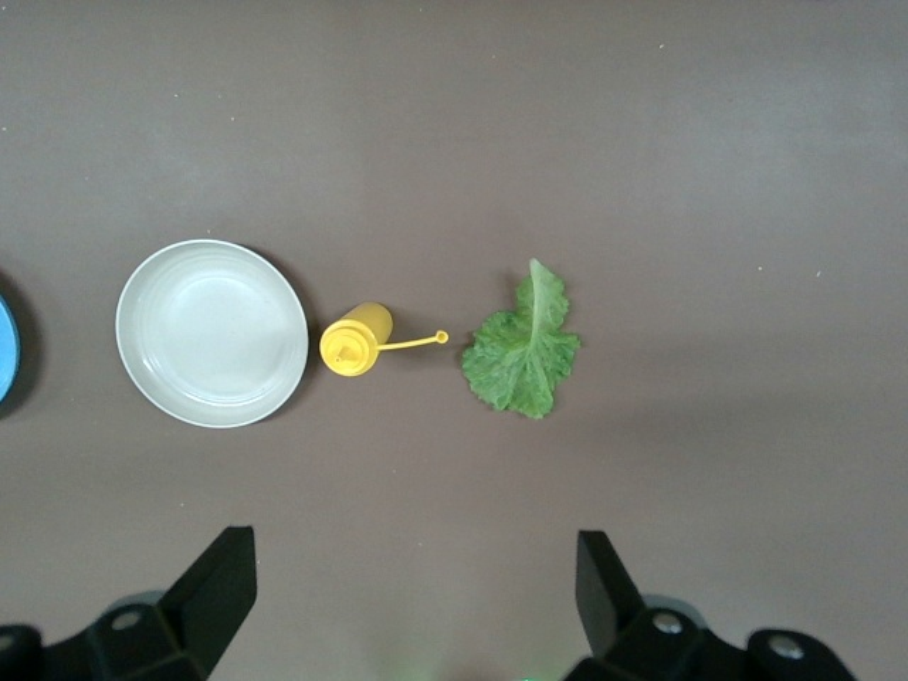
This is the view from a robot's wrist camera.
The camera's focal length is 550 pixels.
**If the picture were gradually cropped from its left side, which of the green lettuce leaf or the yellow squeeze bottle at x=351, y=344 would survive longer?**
the green lettuce leaf

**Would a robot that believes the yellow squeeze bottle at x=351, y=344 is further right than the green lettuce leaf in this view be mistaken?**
yes

